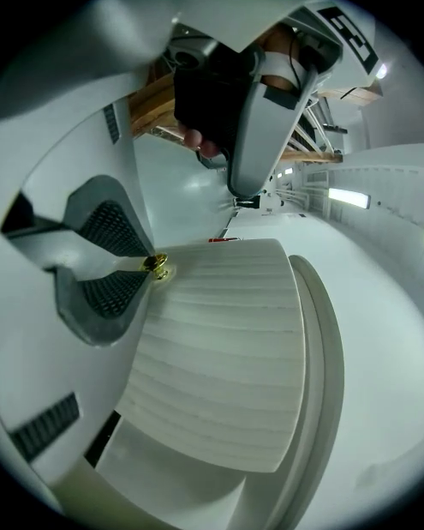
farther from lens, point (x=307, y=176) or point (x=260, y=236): Point (x=307, y=176).
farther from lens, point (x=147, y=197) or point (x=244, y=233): Point (x=244, y=233).
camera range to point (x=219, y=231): 2.3 m.
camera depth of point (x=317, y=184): 2.4 m.
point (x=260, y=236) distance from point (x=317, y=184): 2.5 m.
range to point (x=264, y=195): 3.4 m.
